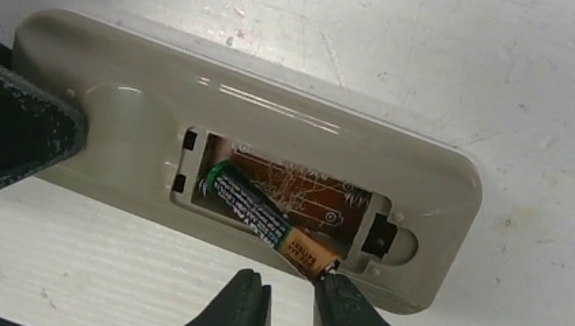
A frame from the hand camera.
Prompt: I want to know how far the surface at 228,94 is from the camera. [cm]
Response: 15.5 cm

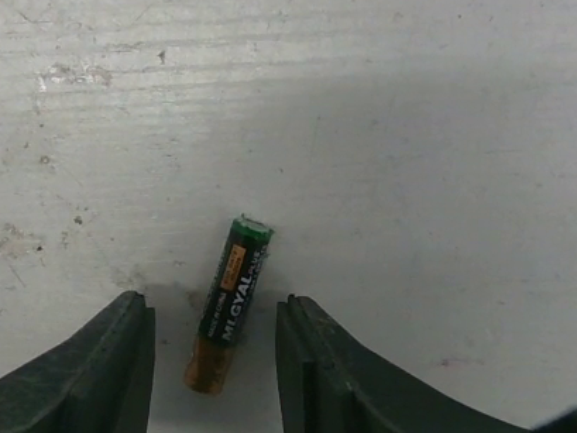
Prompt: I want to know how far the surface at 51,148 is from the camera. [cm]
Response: 14.4 cm

